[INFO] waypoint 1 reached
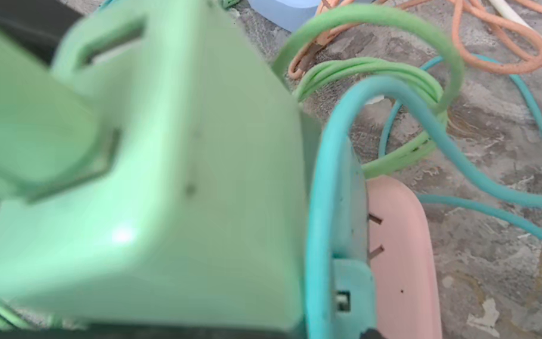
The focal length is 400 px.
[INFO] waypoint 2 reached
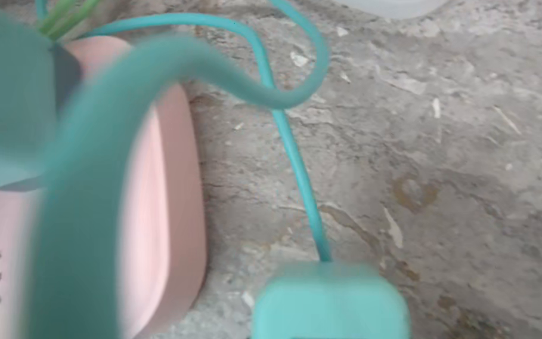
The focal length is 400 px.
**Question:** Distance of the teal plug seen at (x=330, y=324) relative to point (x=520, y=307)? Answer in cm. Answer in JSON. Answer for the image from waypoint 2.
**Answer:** {"estimate_cm": 8.9}

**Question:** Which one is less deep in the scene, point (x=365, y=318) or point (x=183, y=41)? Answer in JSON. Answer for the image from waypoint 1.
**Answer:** {"estimate": "point (x=183, y=41)"}

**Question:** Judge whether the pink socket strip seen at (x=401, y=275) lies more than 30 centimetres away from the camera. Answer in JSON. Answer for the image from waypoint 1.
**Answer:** {"estimate": false}

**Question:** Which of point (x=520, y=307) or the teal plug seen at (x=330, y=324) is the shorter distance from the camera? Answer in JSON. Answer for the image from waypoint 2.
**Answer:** {"estimate": "teal plug seen at (x=330, y=324)"}

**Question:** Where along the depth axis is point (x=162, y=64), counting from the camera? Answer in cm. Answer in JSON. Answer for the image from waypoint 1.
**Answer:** {"estimate_cm": 4.7}

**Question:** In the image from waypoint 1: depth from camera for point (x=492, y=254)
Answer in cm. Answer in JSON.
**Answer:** {"estimate_cm": 17.0}

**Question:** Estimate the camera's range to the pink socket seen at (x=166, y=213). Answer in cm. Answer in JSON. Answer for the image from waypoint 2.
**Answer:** {"estimate_cm": 12.5}

